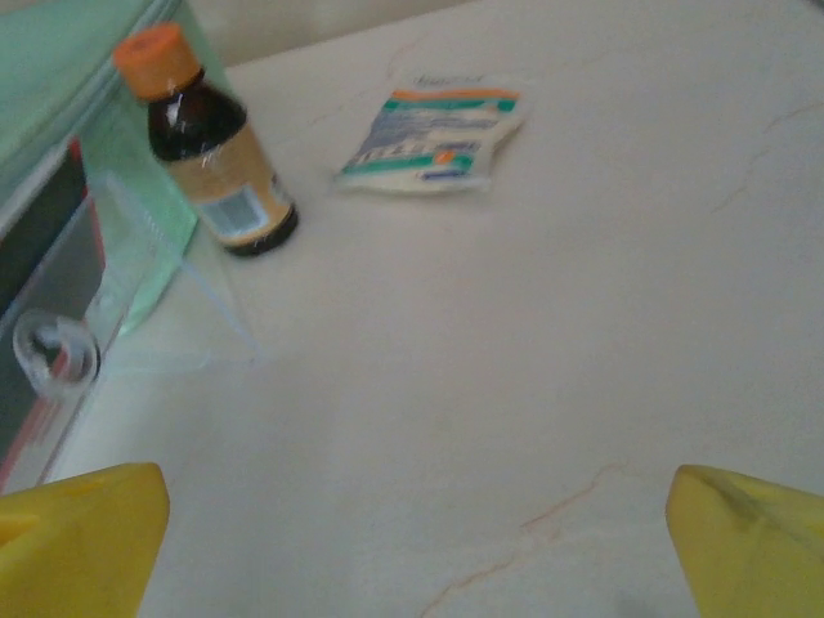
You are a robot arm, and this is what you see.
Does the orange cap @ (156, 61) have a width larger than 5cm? nope
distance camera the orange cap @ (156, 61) That's 188mm.
